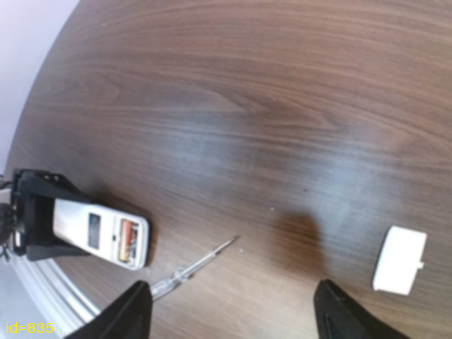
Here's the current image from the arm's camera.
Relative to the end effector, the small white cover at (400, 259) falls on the right.
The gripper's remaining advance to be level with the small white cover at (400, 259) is 0.036 meters.
